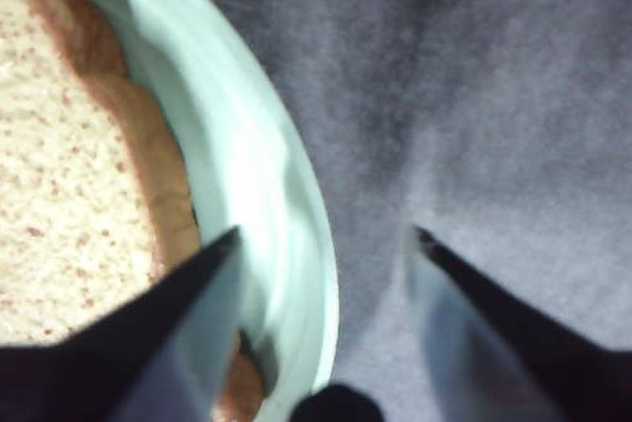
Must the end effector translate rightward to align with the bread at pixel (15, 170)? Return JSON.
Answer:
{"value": false}
